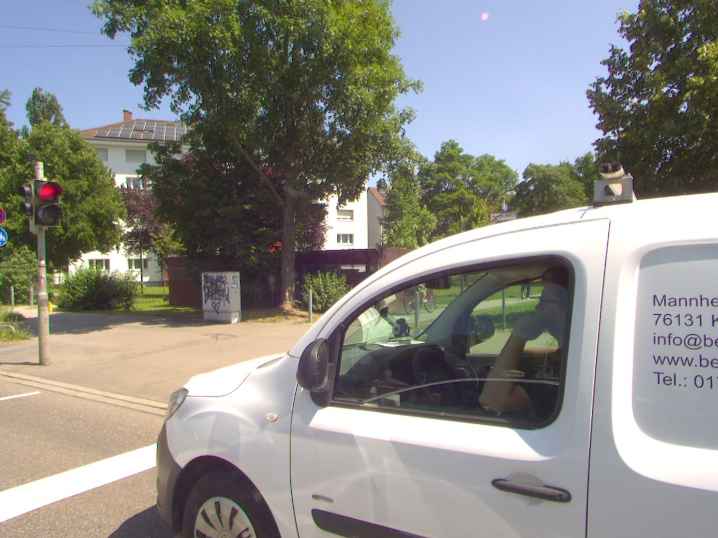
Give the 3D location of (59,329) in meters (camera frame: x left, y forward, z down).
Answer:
(7.69, 12.82, 1.50)

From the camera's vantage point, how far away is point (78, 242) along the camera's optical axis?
2825 centimetres

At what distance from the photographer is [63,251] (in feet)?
98.1

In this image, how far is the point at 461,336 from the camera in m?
3.38

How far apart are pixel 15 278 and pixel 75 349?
744 inches

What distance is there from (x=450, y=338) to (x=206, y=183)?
46.2 ft

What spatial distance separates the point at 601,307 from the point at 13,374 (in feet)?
29.5

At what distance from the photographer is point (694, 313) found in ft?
4.80

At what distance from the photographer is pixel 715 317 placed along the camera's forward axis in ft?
4.68

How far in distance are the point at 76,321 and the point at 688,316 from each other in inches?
646

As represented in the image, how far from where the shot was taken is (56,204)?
847cm

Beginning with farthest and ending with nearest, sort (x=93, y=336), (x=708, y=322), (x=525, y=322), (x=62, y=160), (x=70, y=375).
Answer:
1. (x=62, y=160)
2. (x=93, y=336)
3. (x=70, y=375)
4. (x=525, y=322)
5. (x=708, y=322)

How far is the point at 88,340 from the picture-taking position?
10907mm

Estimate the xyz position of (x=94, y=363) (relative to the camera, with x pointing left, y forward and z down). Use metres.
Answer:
(4.47, 8.45, 1.53)

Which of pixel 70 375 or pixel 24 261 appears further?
pixel 24 261

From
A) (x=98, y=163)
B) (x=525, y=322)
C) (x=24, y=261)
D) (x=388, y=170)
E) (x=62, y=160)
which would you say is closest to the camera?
(x=525, y=322)

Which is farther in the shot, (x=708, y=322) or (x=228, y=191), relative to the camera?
(x=228, y=191)

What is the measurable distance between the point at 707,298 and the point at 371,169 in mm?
16176

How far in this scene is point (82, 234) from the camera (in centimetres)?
2812

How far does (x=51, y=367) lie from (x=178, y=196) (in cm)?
812

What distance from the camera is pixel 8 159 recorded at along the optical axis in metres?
34.7

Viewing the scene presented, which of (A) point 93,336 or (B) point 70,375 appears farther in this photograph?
(A) point 93,336

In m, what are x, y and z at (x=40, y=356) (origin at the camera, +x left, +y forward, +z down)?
(5.44, 8.51, 1.44)
